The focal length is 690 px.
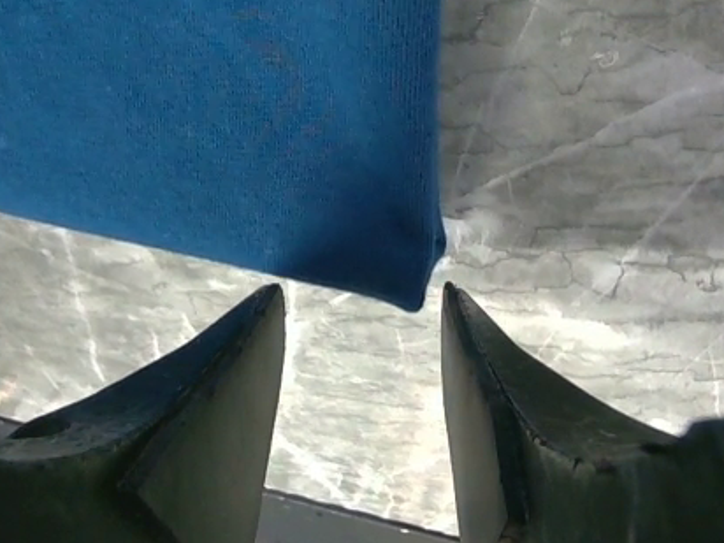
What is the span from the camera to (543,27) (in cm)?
11.2

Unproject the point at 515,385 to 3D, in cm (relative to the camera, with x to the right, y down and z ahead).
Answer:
(2.0, 1.5, 9.2)

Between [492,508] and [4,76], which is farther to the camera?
[4,76]

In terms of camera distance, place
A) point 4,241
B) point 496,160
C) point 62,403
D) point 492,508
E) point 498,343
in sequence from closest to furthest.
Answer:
point 492,508 → point 498,343 → point 496,160 → point 4,241 → point 62,403

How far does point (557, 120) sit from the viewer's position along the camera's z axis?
0.125m

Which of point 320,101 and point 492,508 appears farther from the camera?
point 320,101

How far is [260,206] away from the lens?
0.448 ft

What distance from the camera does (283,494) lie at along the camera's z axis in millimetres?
355

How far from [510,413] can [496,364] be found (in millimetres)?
18

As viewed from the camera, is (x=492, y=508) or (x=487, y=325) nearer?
(x=492, y=508)

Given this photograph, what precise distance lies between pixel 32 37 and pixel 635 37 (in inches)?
4.37

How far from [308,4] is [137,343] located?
7.57 inches

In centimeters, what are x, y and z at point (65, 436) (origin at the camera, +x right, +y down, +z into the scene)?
(-3.1, 1.7, 7.5)

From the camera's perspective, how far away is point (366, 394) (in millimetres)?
238

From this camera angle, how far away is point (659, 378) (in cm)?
17.7

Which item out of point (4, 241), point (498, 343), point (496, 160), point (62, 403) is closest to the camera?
point (498, 343)

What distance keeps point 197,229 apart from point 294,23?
0.175 feet

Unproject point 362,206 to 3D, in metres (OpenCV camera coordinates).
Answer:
(0.000, -0.012, 0.129)

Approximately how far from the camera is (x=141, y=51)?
4.92 inches

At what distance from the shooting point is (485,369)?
98mm

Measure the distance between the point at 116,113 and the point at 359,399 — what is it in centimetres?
13.9

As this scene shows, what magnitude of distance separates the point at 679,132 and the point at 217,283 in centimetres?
14.1

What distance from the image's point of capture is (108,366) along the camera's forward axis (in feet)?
0.980
